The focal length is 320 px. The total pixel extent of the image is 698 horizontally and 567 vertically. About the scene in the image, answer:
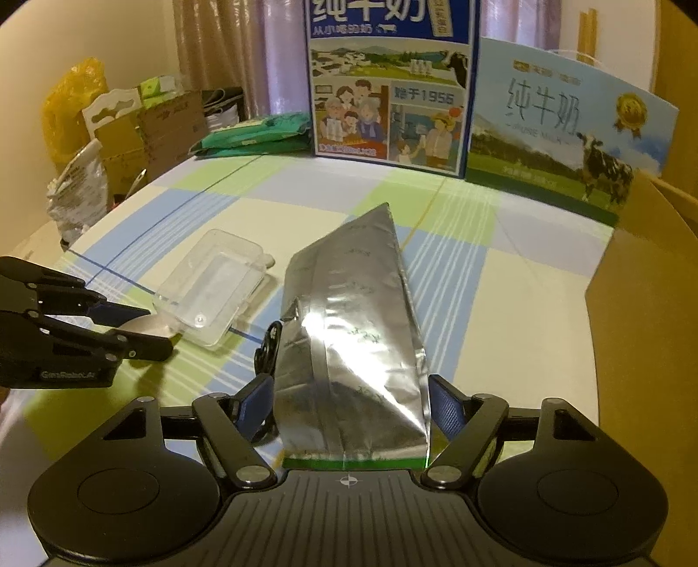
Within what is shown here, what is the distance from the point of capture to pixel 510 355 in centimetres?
20.8

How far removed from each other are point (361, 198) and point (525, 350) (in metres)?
0.245

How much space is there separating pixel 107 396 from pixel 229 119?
1.423 meters

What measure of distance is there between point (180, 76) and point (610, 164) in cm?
148.4

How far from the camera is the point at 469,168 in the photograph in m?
0.383

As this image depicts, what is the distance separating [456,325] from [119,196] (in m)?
1.238

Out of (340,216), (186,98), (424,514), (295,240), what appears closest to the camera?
(424,514)

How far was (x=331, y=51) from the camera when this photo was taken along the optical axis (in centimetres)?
33.8

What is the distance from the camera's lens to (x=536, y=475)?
5.1cm

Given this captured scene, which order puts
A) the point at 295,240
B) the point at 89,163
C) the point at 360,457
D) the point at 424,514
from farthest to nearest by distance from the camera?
the point at 89,163, the point at 295,240, the point at 360,457, the point at 424,514

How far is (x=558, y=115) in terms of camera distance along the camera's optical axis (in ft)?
0.927

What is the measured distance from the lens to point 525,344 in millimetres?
213

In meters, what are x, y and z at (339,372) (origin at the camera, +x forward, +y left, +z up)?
(0.156, 0.004, -0.034)

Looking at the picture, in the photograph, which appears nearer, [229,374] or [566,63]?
[229,374]

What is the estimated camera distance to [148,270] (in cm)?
28.7

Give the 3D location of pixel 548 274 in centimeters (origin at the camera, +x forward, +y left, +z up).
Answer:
(26.6, -18.8, 2.6)

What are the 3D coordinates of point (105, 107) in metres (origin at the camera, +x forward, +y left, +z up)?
(0.905, 1.022, 0.820)

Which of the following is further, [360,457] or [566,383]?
[566,383]

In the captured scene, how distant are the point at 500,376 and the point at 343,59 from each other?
1.335 feet

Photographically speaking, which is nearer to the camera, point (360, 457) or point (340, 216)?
point (360, 457)

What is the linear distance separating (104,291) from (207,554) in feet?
1.079

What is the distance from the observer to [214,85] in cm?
137.5

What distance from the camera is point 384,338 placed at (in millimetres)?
163
